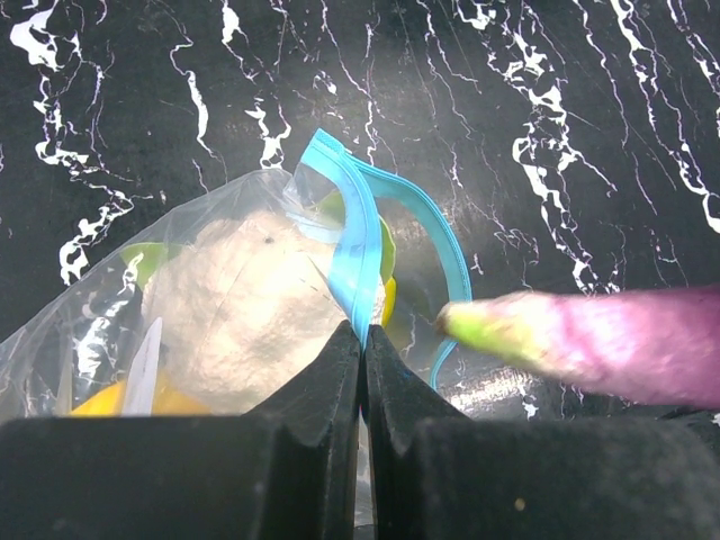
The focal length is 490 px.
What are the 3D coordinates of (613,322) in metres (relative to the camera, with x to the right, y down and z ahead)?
(0.070, 0.014, 0.132)

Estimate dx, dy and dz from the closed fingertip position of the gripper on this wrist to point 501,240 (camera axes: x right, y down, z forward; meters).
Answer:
(0.103, -0.041, 0.204)

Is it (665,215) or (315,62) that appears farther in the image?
(665,215)

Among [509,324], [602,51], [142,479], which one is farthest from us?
[602,51]

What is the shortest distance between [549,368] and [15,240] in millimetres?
316

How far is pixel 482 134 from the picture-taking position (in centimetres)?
36.4

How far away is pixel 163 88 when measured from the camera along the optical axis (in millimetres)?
329

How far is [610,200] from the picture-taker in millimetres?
374

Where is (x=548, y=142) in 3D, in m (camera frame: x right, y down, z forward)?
(0.146, -0.099, 0.372)

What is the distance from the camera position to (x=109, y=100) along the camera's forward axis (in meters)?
0.322

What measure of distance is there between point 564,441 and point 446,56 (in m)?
0.383

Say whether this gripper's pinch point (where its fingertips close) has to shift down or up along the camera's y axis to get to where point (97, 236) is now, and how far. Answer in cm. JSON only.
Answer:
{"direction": "up", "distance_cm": 4.0}

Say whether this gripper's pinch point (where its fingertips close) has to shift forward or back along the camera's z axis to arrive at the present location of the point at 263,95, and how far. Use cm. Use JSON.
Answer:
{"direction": "forward", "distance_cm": 19.1}

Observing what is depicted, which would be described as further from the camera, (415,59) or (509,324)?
(415,59)

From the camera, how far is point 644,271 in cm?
36.9

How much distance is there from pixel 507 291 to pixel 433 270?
0.057 metres

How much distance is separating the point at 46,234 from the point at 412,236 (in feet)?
0.769

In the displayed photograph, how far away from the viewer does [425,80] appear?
36.3 centimetres

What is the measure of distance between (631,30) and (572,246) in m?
0.201

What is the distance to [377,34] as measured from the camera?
1.188 feet

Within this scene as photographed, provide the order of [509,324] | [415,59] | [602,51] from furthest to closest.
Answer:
[602,51] → [415,59] → [509,324]

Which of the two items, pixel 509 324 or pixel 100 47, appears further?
pixel 100 47

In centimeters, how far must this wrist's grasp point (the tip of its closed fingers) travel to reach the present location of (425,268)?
19.7

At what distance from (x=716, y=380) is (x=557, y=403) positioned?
0.218 m

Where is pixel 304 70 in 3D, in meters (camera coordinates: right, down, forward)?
(-0.039, -0.142, 0.348)

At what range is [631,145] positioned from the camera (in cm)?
38.5

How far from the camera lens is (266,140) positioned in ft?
1.100
